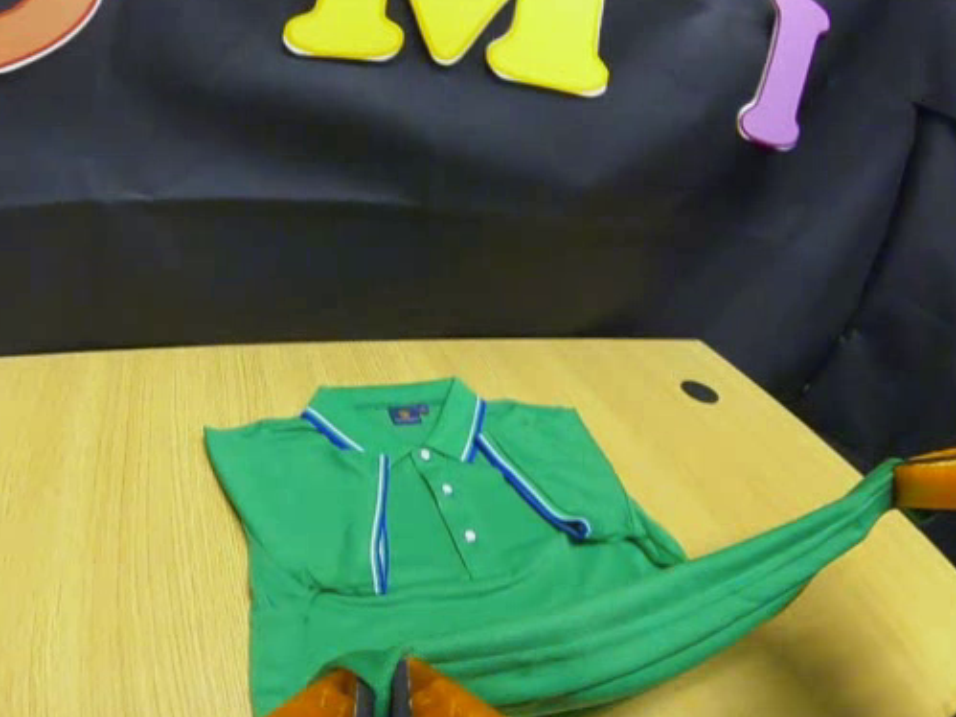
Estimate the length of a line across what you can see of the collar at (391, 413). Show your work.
Physical span: about 14.8 cm
Endpoints: (307, 407), (479, 421)
Span in pixels = sqrt((479 - 307)^2 + (421 - 407)^2) = 173 px
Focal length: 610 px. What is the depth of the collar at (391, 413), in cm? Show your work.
Depth = focal length * physical span / span in pixels = 610 * 14.8 / 173 = 52.2 cm
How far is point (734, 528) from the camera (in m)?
0.46
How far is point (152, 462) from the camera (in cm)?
44.1
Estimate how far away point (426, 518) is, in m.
0.42
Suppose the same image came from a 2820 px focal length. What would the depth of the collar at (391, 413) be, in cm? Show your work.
Depth = focal length * physical span / span in pixels = 2820 * 14.8 / 173 = 241.2 cm
